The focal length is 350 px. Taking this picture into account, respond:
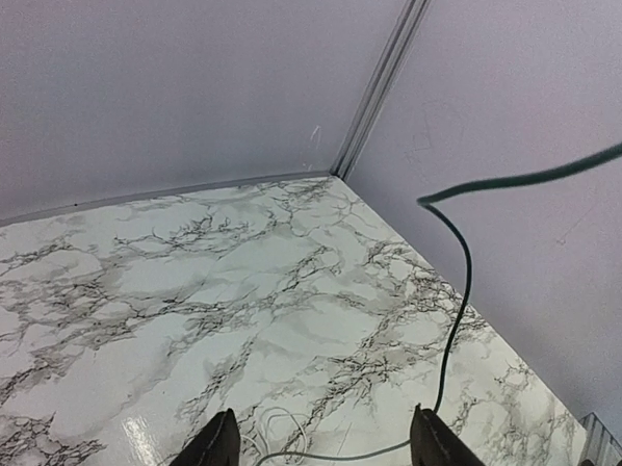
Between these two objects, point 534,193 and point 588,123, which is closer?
point 588,123

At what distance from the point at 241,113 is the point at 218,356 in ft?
1.22

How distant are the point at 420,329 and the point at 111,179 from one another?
1.641ft

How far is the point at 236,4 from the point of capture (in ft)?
1.32

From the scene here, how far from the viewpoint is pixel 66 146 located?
15.01 inches

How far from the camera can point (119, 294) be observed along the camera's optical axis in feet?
1.16

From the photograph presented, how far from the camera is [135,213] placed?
45.8 centimetres

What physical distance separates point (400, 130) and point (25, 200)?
660 millimetres

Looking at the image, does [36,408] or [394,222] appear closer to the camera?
[36,408]

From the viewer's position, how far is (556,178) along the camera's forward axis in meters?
0.45

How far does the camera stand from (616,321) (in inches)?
15.71

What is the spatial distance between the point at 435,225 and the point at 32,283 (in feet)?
2.13

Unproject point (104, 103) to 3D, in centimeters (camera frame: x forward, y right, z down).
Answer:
(38.3, -26.8, -17.0)

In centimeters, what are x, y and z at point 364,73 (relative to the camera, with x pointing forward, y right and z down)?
(63.0, 10.2, -31.0)

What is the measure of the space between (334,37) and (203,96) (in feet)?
0.80

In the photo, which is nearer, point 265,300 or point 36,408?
point 36,408

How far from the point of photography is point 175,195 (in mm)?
517

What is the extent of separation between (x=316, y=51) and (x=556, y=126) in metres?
0.41

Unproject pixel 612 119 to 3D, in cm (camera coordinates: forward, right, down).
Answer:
(36.5, 43.9, -17.3)

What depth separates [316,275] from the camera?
485 millimetres

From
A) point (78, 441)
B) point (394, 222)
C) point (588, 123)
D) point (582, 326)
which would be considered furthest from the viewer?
point (394, 222)

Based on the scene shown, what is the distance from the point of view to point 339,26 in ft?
1.71

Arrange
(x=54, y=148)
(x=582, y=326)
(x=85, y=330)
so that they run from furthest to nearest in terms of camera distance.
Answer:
(x=582, y=326) > (x=54, y=148) > (x=85, y=330)
